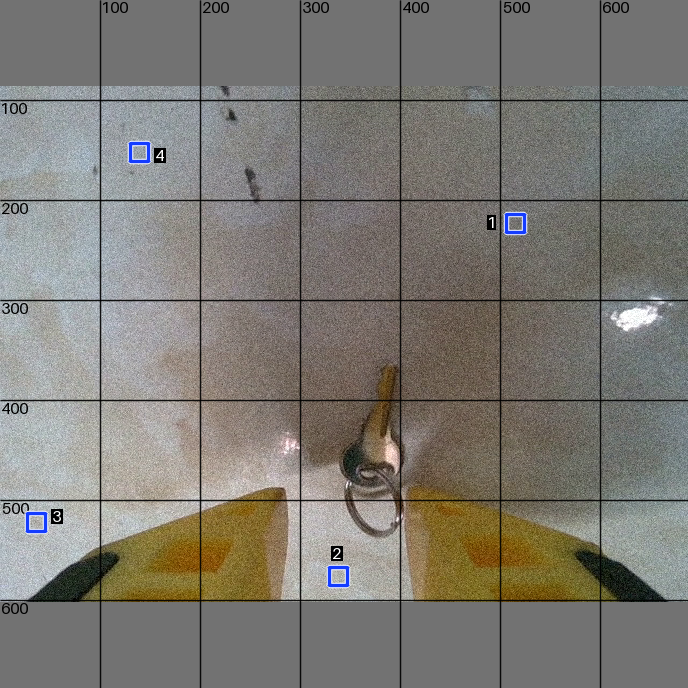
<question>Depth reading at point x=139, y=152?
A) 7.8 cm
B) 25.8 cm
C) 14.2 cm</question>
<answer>A)</answer>
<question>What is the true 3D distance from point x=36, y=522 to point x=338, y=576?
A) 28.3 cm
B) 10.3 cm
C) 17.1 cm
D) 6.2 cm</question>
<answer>B)</answer>
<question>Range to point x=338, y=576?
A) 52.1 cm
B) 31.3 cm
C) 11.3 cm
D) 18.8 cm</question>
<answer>C)</answer>
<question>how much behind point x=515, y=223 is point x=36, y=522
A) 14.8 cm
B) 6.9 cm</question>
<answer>B)</answer>
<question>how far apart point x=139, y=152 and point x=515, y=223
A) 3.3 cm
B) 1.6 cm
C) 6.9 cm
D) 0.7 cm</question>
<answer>C)</answer>
